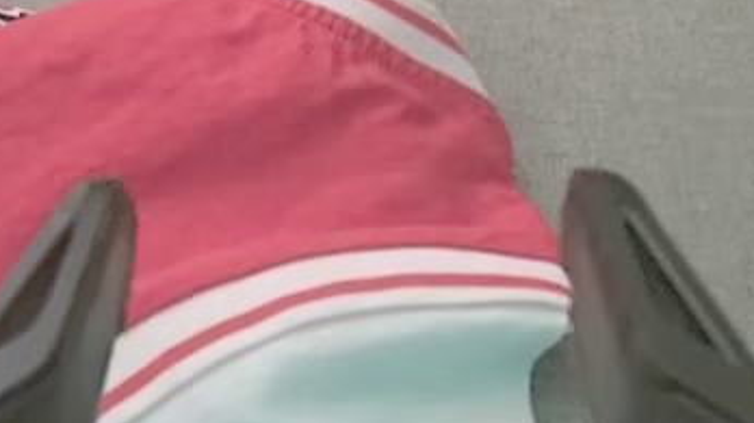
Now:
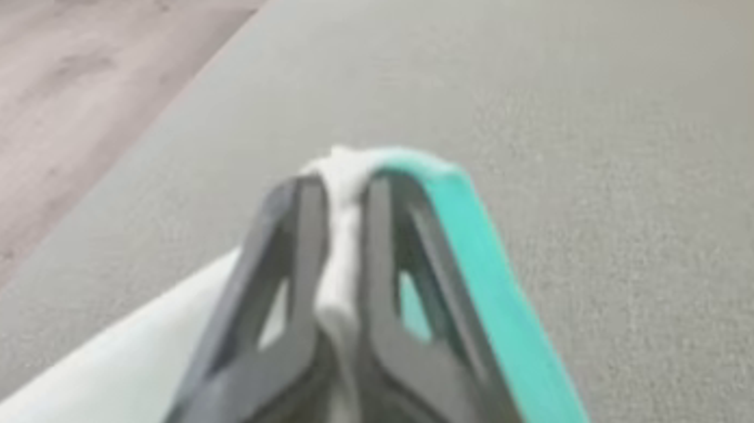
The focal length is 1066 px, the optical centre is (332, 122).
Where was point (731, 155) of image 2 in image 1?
out of view
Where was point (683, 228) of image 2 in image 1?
out of view
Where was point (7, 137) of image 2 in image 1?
out of view
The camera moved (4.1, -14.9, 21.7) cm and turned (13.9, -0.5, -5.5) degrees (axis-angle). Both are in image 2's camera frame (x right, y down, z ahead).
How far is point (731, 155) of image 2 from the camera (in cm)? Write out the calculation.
Same point in image 1: out of view, so can't triangulate
Depth by eye ≈ 60.4 cm
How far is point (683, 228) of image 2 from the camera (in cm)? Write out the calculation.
Same point in image 1: out of view, so can't triangulate
Depth by eye ≈ 52.4 cm
